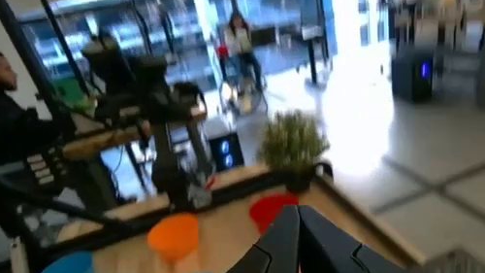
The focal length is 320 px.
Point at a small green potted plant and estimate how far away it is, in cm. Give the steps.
Pixel: (293, 146)
Endpoints: (280, 171), (307, 115)
Size in the image = √((307 - 280)² + (171 - 115)²) = 62 px
Actual size ≈ 15.0 cm
Depth = focal length · actual size / size in the image = 320 · 15.0 / 62 = 77.4 cm
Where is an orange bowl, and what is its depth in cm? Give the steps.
Pixel: (173, 238)
Endpoints: (147, 237), (198, 237)
Size in the image = 198 - 147 = 51 px
Actual size ≈ 11.6 cm
Depth = focal length · actual size / size in the image = 320 · 11.6 / 51 = 72.8 cm
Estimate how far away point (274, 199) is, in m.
0.779
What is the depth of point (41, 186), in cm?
170.7
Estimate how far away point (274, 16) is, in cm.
426.3
